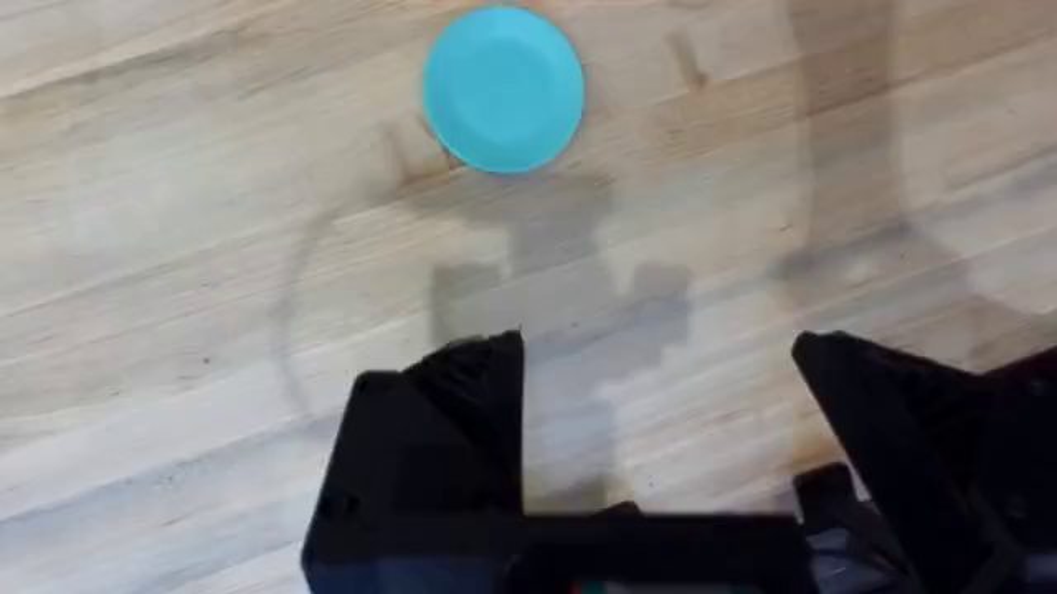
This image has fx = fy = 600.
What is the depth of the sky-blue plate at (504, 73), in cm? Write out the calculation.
Real span ≈ 11.4 cm
Edge pixels: (423, 89), (583, 89)
Span in the image = 583 − 423 = 160 px
Depth = focal length × real span / span in the image = 600 × 11.4 / 160 = 42.8 cm
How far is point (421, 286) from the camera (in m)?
0.447
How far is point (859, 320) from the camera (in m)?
0.482
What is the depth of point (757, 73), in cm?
45.3
